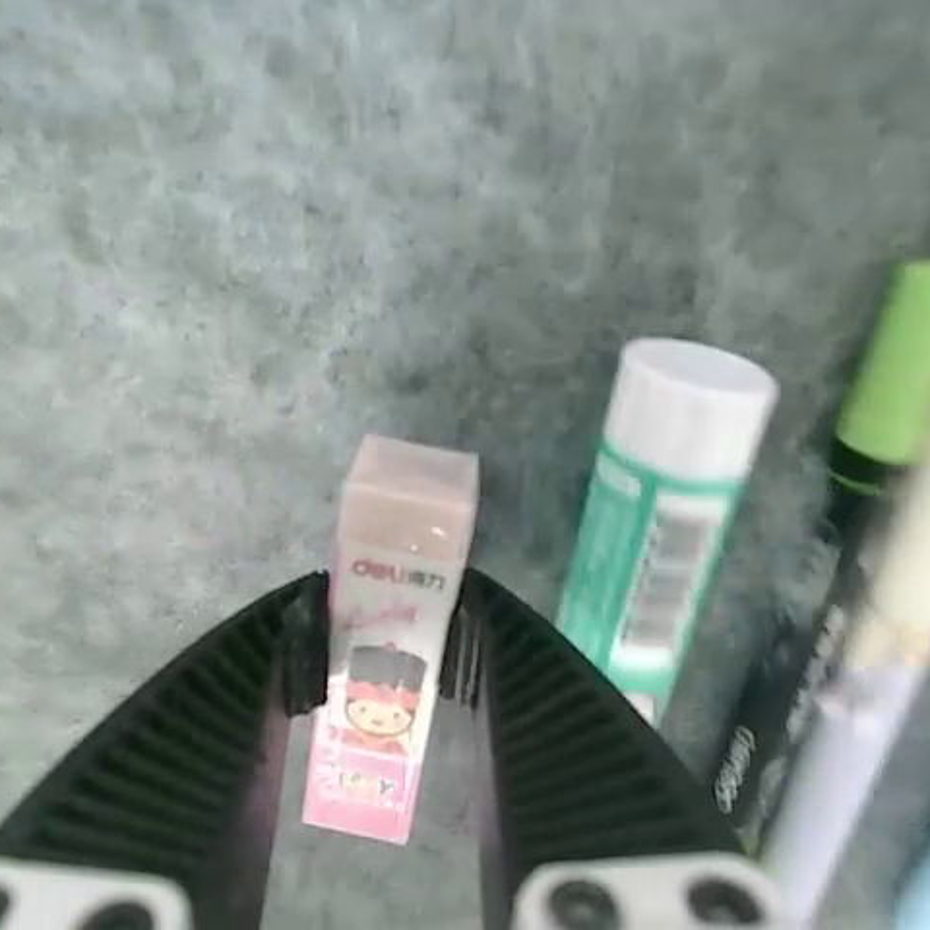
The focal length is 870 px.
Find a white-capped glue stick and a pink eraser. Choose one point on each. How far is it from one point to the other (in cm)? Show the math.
White-capped glue stick: at (673, 506), depth ≈ 11.7 cm
Pink eraser: at (407, 506), depth ≈ 11.2 cm
Difference in the image plane ≈ 3.6 cm
Depth difference = 11.7 - 11.2 = 0.5 cm
Straight-line distance = sqrt(difference in the image plane^2 + depth difference^2) = sqrt(3.6^2 + 0.5^2) = 3.6 cm
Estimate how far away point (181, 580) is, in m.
0.147
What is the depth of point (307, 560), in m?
0.144
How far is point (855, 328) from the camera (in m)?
0.125
